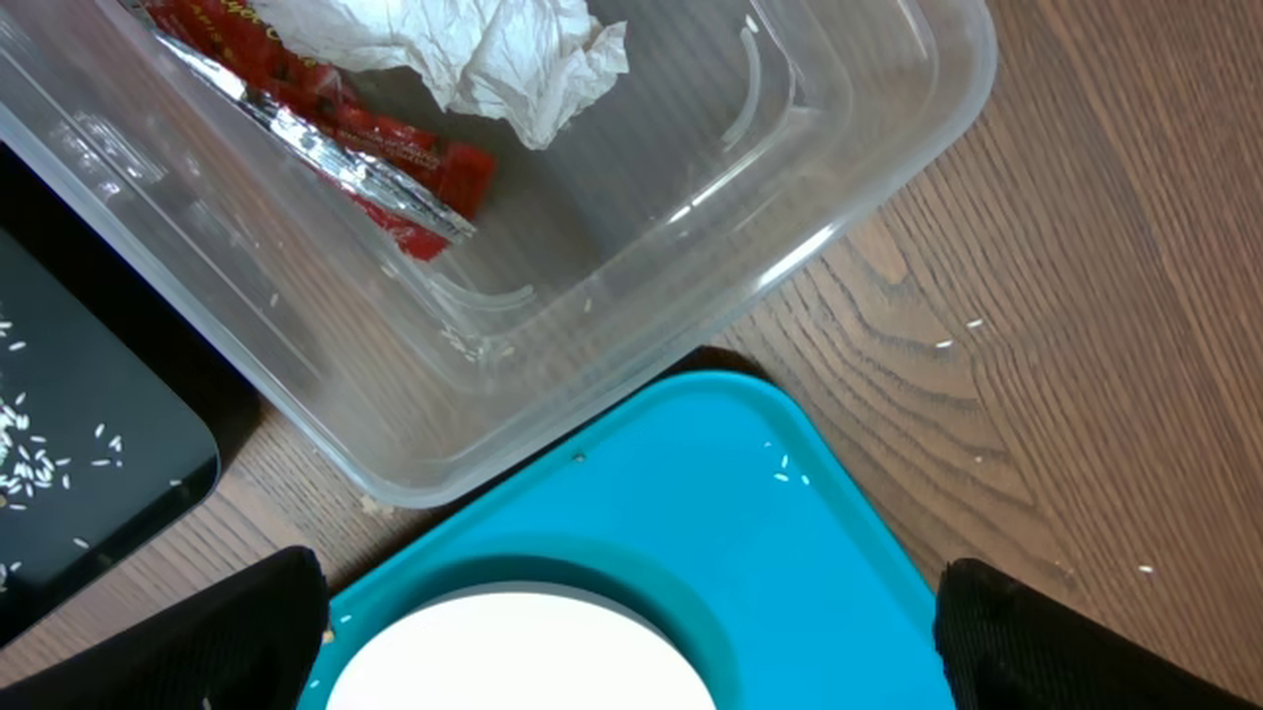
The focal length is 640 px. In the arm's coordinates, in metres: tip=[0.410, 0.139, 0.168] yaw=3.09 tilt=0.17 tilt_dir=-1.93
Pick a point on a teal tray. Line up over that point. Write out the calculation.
Teal tray: pixel (695, 513)
Spot straight below the gripper: (611, 315)
Error right in the image ≈ 0.037 m
Error up in the image ≈ -0.091 m
Image right, in the arm's axes = (cos(yaw), sin(yaw)) = (cos(3.09), sin(3.09)) = (-0.999, 0.052)
Image up, in the arm's axes = (-sin(yaw), cos(yaw)) = (-0.052, -0.999)
Move = error right × image right + error up × image up = 0.037 × (-0.999, 0.052) + (-0.091) × (-0.052, -0.999) = (-0.032, 0.093) m
Target = tip + move = (0.410, 0.139) + (-0.032, 0.093) = (0.378, 0.232) m
Distance to move = √((-0.032)² + 0.093²) = 0.098 m
Lined up to begin with (within 0.02 m)? 0.098 ≥ 0.02, so no
